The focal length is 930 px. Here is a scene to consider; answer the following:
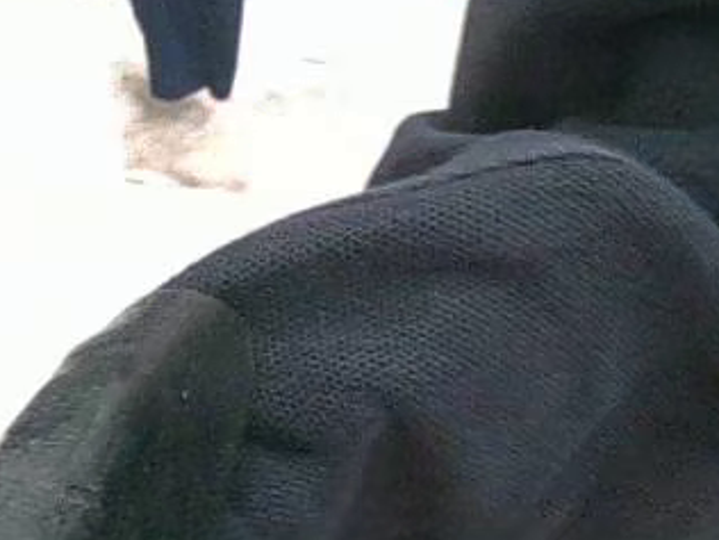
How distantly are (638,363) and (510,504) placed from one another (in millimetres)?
25

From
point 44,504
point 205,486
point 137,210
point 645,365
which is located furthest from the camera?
point 137,210

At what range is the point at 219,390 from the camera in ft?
0.298

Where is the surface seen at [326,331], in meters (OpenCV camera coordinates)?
(-0.003, 0.007, 0.105)

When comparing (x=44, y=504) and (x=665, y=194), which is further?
(x=665, y=194)

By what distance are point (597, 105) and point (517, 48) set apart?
1.3cm

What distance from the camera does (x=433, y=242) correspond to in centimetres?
10.2

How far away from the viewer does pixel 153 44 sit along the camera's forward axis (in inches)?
41.81

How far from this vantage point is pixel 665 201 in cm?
10.1

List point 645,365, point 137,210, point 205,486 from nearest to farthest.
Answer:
1. point 205,486
2. point 645,365
3. point 137,210

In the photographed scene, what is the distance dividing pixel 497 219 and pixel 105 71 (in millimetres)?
1223

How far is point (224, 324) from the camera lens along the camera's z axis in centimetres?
9.6

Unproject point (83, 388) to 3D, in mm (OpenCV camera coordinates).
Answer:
(-21, 9, 76)

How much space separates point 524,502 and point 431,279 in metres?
0.035

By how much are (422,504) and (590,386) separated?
0.025m

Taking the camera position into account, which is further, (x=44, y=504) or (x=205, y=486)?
(x=205, y=486)

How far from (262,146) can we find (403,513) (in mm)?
1075

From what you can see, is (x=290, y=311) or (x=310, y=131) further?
(x=310, y=131)

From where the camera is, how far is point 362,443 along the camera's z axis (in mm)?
105

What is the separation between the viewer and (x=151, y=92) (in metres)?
1.108

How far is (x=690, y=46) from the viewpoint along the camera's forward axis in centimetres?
11.1

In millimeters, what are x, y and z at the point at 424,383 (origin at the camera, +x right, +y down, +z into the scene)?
(8, 13, 106)

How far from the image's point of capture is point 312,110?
1.212 m
